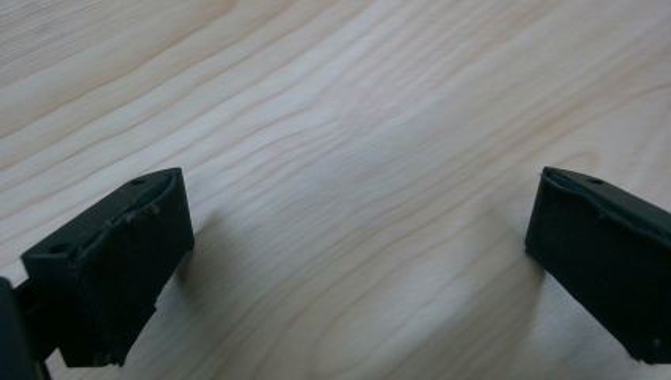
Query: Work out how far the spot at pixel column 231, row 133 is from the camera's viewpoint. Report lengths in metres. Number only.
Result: 0.120
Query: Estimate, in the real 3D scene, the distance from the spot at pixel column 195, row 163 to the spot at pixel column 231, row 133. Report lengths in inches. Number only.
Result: 0.6
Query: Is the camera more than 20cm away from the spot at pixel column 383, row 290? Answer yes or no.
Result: no
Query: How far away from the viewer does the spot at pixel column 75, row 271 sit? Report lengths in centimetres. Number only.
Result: 5.3
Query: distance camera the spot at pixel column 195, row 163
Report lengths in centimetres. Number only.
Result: 11.6
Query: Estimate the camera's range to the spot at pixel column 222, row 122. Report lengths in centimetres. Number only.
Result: 12.1
